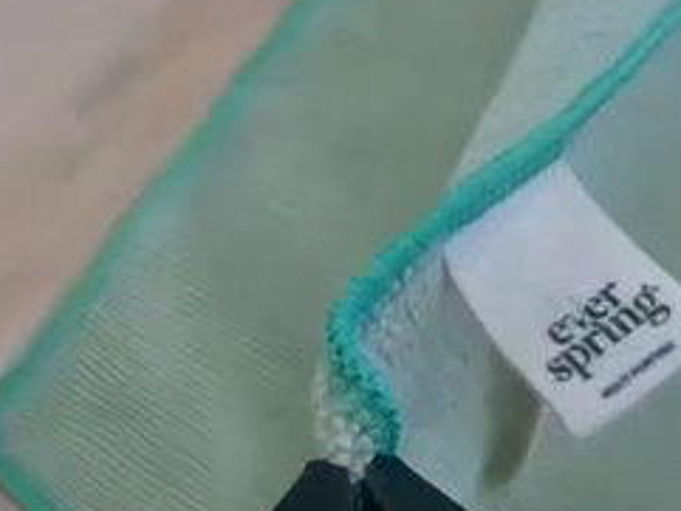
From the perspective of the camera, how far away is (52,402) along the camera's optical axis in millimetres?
200

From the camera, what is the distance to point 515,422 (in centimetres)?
20.4

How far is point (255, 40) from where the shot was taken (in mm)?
258

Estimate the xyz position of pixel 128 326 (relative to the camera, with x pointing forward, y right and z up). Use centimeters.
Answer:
(21.2, -5.0, -1.7)

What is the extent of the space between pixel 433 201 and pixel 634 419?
7.2 cm

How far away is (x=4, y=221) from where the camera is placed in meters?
0.22

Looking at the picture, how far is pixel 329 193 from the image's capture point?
9.30 inches

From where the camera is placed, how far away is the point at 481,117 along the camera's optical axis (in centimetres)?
25.2

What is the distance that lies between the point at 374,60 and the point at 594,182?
0.223 feet

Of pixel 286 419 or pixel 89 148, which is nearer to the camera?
pixel 286 419

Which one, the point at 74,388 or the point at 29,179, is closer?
the point at 74,388

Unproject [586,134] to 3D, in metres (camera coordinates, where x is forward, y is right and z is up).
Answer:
(0.246, 0.063, 0.031)

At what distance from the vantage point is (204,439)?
20.1 centimetres

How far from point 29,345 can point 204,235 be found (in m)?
0.05

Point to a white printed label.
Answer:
(580, 320)

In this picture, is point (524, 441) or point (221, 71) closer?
point (524, 441)

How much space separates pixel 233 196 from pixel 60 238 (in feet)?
0.14

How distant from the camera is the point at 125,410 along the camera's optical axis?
20.1 cm
